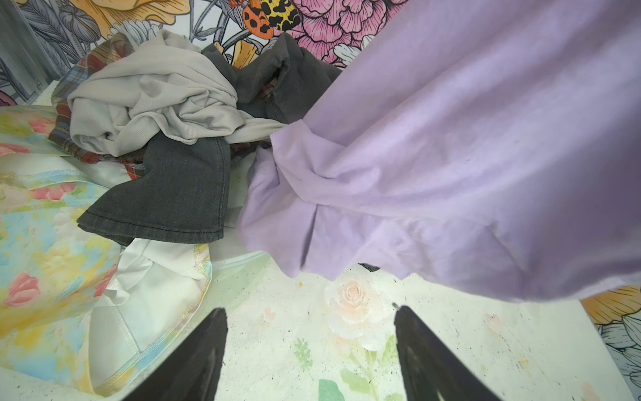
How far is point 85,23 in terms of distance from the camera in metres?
0.365

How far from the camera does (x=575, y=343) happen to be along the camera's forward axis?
17.53 inches

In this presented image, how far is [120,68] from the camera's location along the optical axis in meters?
0.284

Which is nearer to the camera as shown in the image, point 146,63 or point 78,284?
point 78,284

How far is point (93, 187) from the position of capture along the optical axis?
0.282m

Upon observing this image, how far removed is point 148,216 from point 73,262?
0.320 feet

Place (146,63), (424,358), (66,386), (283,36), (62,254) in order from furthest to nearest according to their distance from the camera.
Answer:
1. (283,36)
2. (146,63)
3. (62,254)
4. (66,386)
5. (424,358)

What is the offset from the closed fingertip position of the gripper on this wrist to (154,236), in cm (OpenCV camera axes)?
(-18.6, -0.4, 17.0)

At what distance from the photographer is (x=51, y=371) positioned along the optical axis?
216 mm

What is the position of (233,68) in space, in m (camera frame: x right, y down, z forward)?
(-0.152, -0.224, 0.430)

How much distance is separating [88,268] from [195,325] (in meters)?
0.136

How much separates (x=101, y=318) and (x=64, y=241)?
0.094 meters

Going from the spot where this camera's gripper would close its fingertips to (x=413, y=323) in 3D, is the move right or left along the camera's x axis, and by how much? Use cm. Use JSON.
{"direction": "right", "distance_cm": 3.7}

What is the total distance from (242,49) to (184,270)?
14.01 inches

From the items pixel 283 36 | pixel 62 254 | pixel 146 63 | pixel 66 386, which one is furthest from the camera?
pixel 283 36

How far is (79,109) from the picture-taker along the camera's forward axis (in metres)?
0.269

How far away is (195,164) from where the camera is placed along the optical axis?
10.85 inches

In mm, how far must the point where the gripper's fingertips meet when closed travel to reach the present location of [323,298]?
269

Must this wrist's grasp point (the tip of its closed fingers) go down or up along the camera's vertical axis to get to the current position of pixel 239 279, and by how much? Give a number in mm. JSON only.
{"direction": "down", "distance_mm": 65}

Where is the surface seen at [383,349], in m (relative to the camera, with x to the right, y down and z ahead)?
(0.105, 0.216, 0.333)

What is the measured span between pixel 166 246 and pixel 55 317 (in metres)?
0.108

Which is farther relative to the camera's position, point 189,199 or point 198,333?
point 189,199

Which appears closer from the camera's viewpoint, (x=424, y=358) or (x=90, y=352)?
(x=424, y=358)

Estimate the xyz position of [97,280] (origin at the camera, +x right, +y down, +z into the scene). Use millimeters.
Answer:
(-245, 92, 254)

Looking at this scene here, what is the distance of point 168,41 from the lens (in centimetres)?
32.1

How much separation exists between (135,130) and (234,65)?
240 millimetres

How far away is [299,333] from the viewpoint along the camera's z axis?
0.311 metres
